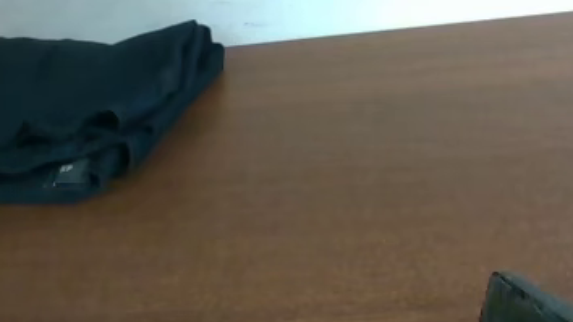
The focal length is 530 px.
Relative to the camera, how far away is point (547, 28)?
57.9cm

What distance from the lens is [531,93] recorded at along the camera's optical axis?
475 mm

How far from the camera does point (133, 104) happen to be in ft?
1.337

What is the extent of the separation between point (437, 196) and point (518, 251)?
64 mm

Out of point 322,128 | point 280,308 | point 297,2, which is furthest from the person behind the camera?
point 297,2

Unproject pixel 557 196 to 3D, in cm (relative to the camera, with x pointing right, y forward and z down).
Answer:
(17.7, 36.6, 2.2)

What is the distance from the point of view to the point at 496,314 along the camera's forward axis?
0.320 feet

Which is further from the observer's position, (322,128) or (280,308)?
(322,128)

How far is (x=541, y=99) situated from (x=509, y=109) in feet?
0.104

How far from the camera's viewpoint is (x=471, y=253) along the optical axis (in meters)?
0.332

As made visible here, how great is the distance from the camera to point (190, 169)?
1.393 feet

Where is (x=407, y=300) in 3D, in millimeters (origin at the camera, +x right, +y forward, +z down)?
(66, 308, 77)

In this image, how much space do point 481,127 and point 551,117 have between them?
0.183 feet

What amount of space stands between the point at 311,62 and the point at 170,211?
0.255 metres

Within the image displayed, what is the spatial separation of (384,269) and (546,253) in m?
0.094

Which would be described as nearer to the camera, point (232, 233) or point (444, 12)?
point (232, 233)

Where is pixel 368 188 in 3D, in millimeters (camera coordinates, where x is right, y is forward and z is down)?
(57, 389, 19)

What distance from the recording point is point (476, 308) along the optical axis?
0.985 ft

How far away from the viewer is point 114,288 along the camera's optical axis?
32.7 cm

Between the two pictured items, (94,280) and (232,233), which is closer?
(94,280)

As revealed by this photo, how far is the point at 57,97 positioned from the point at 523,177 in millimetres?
398

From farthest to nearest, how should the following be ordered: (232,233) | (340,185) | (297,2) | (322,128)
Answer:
(297,2) → (322,128) → (340,185) → (232,233)

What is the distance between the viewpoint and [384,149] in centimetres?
42.6
